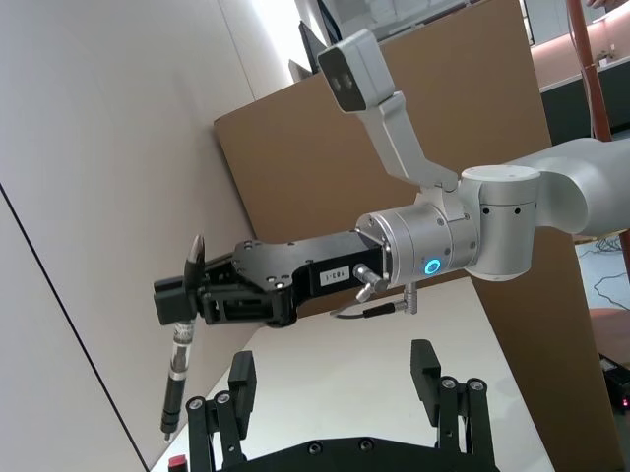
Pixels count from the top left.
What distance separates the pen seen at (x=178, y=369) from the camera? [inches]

9.5

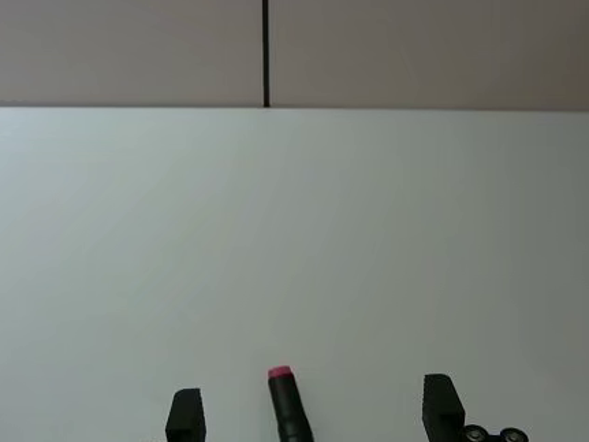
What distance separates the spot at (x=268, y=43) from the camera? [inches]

15.1

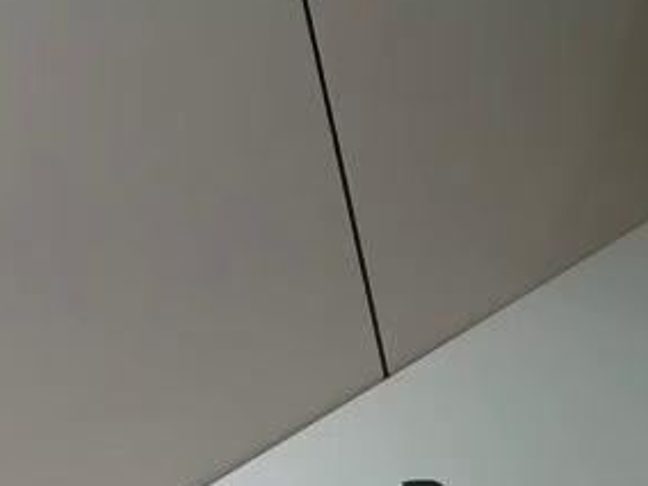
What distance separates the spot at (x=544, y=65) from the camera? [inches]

26.7

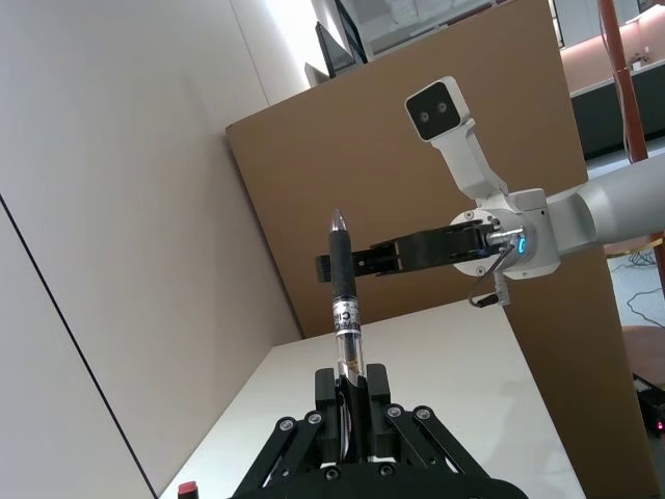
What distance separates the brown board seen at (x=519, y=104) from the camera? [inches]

32.2

